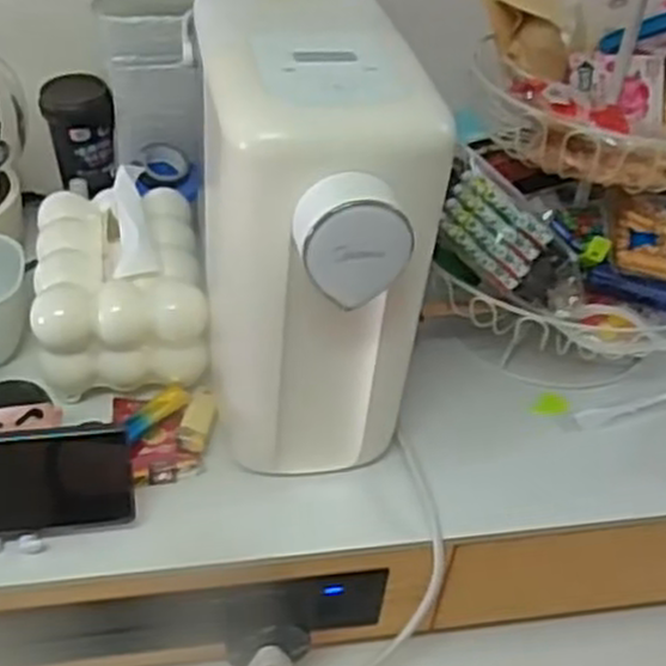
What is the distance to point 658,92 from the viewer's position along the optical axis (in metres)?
0.717

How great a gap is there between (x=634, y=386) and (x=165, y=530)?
1.365 ft

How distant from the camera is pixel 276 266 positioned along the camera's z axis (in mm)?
562

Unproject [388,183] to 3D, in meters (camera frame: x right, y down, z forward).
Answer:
(0.032, -0.089, 0.544)

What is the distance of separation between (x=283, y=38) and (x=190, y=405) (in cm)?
29.4

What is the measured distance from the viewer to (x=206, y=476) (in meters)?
0.680

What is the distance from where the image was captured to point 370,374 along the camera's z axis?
2.063 feet

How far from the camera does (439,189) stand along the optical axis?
0.561 meters

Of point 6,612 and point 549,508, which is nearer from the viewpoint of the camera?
point 6,612

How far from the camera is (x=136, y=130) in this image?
2.869ft

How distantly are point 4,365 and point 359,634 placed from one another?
1.206 ft

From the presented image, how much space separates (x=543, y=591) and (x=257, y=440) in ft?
0.997

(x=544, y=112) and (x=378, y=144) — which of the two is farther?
(x=544, y=112)

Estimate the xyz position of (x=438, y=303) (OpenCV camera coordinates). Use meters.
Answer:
(0.088, -0.025, 0.762)

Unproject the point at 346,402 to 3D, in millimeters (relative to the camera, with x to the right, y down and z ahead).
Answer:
(9, 50, 641)

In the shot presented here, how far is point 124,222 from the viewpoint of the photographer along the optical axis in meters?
0.716

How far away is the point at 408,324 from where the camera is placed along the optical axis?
616 mm

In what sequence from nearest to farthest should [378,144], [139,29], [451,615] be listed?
[378,144] < [451,615] < [139,29]

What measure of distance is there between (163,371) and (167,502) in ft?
0.372

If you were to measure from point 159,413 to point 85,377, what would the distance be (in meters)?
0.066

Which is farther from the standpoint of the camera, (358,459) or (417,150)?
(358,459)

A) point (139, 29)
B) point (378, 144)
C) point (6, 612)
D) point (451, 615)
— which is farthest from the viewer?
point (139, 29)

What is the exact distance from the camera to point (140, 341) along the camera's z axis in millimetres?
699
